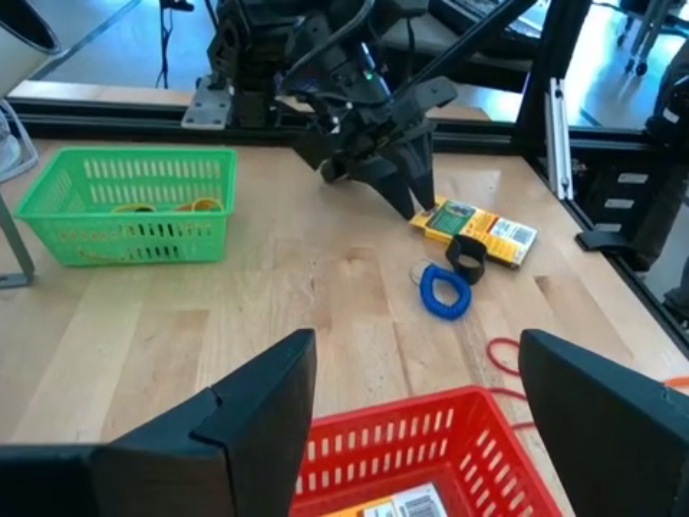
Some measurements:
more remote of the spot at pixel (263, 98) and the spot at pixel (104, 180) - The spot at pixel (263, 98).
the spot at pixel (425, 404) depth estimate - 9.4 inches.
larger camera distance the spot at pixel (313, 39) or the spot at pixel (465, 105) - The spot at pixel (465, 105).
distance from camera to the spot at pixel (237, 384) - 3.0 inches.
the spot at pixel (371, 295) depth (from camera) - 15.2 inches.
the spot at pixel (237, 384) ↔ the spot at pixel (313, 39) distance - 16.2 inches.
